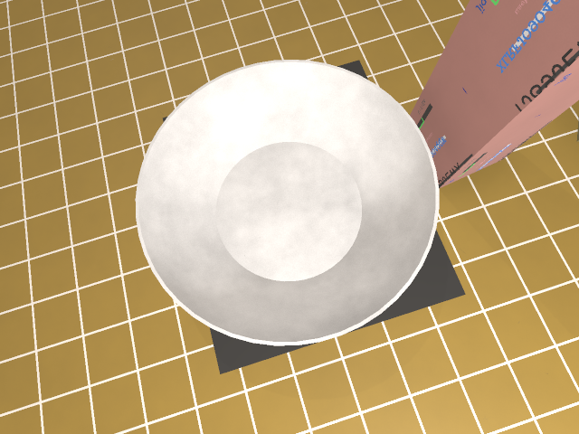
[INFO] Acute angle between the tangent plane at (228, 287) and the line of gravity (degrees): 44°
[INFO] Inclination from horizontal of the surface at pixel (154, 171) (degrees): 64°
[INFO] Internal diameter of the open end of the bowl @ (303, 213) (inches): 9 inches
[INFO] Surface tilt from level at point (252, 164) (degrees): 0°
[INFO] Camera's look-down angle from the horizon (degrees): 74°
